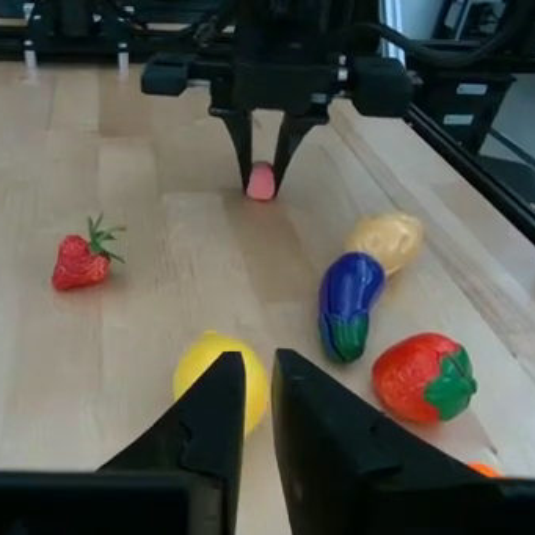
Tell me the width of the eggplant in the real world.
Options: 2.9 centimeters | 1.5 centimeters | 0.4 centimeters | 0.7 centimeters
2.9 centimeters
